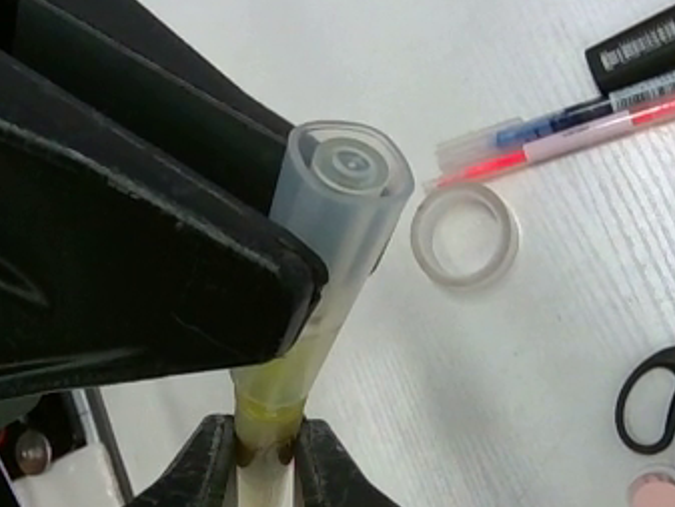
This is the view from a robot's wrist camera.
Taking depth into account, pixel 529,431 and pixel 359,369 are 9.1 cm apart.
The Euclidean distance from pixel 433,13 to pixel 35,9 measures 33.4 cm.
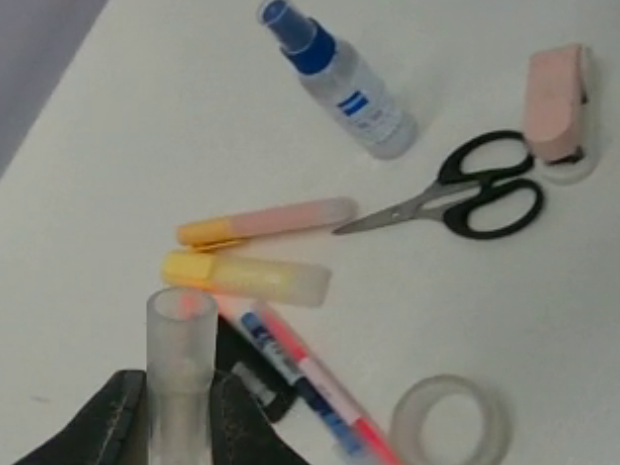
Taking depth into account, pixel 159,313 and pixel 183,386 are 1.4 cm apart.
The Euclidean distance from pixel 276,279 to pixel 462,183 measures 11.5 cm.
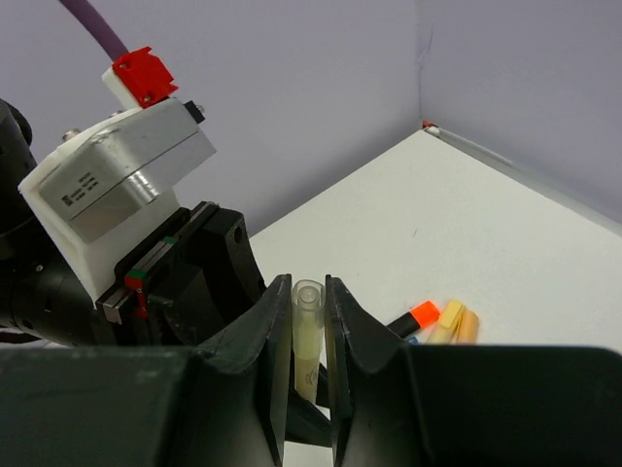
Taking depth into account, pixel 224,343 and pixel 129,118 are 7.4 cm apart.
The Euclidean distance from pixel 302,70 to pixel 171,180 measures 53.7 cm.
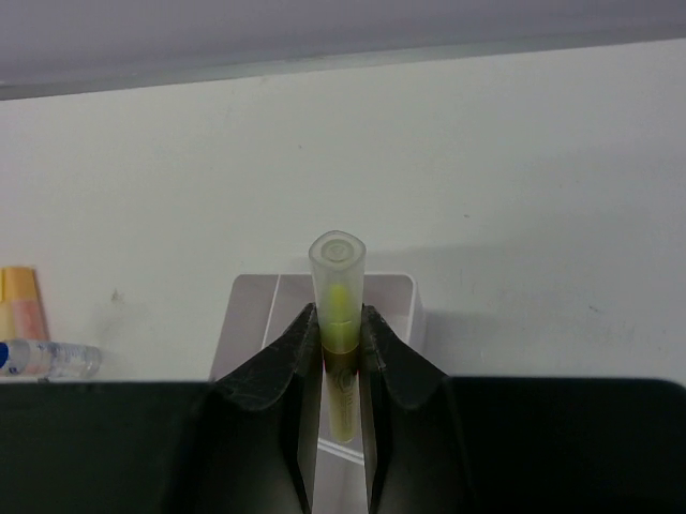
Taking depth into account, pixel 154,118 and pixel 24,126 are 20.2 cm apart.
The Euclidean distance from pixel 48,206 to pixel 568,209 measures 55.2 cm.
